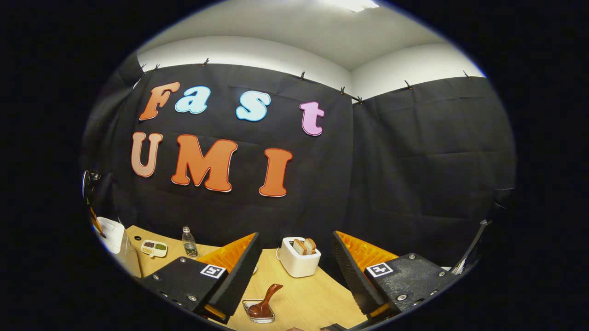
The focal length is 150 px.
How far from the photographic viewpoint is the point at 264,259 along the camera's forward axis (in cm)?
62.2

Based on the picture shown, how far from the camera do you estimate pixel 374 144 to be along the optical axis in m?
0.918

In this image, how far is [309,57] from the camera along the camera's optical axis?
5.561ft

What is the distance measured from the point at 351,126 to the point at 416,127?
54.2 cm

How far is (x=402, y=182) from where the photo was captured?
2.261ft

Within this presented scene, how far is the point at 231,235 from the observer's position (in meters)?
0.721

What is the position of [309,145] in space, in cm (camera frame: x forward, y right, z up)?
(93.6, 9.3, 17.4)

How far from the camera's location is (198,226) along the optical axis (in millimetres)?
652

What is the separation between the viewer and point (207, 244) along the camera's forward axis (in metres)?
0.658

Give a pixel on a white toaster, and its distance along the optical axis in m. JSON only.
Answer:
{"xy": [299, 259], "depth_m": 0.480}

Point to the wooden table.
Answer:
(313, 299)

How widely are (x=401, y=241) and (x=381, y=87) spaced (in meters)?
1.834

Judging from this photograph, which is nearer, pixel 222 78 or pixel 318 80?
pixel 222 78

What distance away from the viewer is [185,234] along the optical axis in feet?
1.374

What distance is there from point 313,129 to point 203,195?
81.5 cm

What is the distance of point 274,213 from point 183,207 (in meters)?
0.546

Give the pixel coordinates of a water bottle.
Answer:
(189, 242)

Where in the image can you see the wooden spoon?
[266,299]

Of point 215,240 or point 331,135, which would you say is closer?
point 215,240

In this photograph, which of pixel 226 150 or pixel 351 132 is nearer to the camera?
pixel 226 150

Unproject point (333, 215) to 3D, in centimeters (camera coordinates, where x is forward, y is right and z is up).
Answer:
(97.9, 27.3, -37.9)
